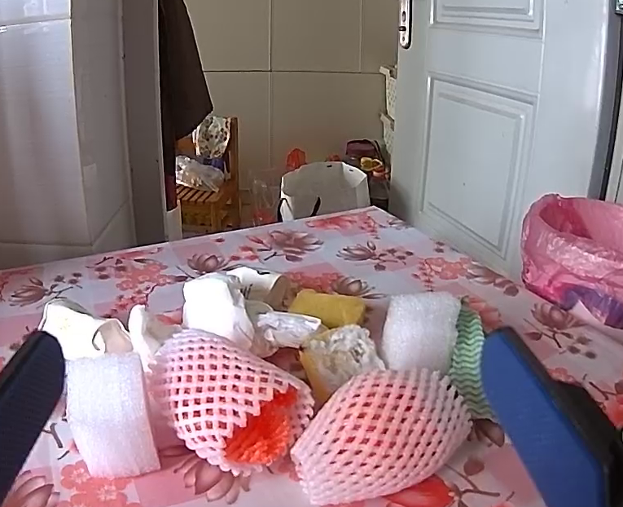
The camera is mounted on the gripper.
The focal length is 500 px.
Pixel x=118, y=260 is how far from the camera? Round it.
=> approx. 60 centimetres
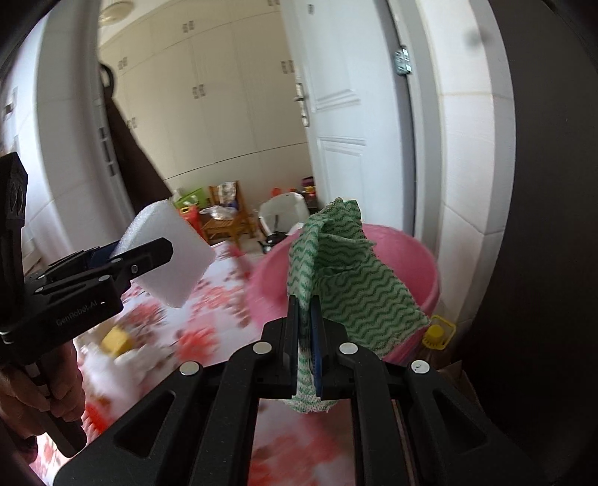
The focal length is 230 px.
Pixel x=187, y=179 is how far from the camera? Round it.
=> approx. 205 centimetres
